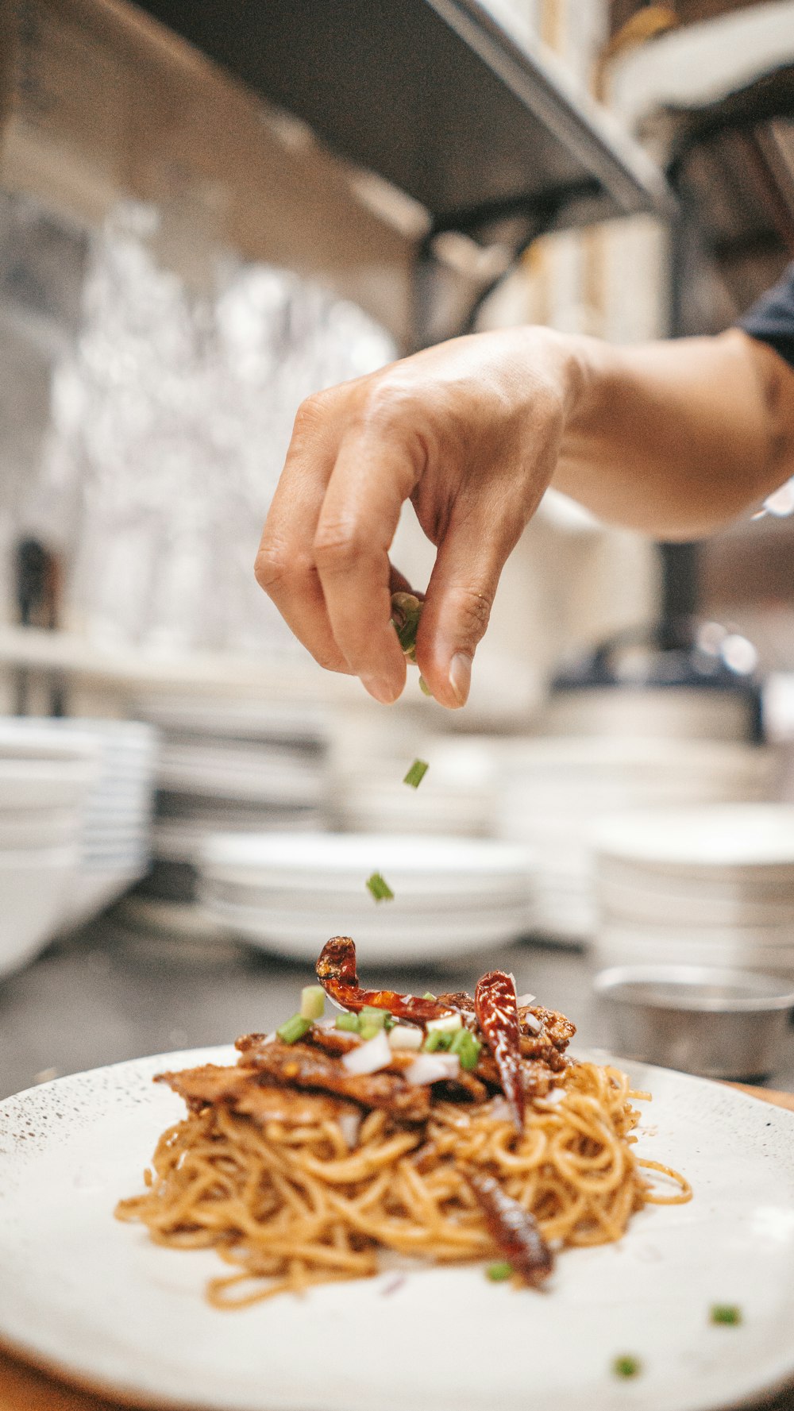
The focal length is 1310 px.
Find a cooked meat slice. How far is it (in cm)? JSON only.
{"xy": [252, 1095], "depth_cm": 44.7}
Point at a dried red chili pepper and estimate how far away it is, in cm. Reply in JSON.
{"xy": [502, 1035], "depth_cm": 47.9}
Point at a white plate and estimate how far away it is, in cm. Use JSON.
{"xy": [363, 861], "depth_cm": 88.3}
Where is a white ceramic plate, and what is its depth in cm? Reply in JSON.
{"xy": [372, 931], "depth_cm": 83.0}
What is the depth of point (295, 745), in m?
0.993
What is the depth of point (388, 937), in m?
0.833
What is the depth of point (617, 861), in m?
0.825
